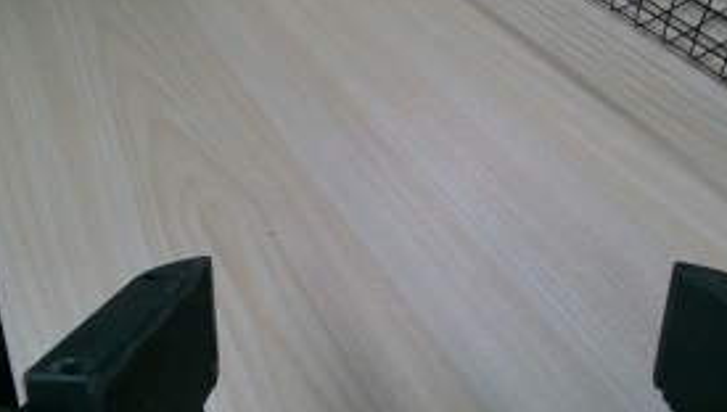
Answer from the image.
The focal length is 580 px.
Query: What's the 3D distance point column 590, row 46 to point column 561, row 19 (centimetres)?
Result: 1.9 cm
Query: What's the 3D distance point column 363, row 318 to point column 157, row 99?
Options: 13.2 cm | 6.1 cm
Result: 13.2 cm
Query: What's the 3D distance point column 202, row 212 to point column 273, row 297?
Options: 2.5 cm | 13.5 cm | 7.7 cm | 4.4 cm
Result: 4.4 cm
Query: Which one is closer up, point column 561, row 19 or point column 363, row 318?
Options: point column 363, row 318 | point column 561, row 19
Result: point column 363, row 318
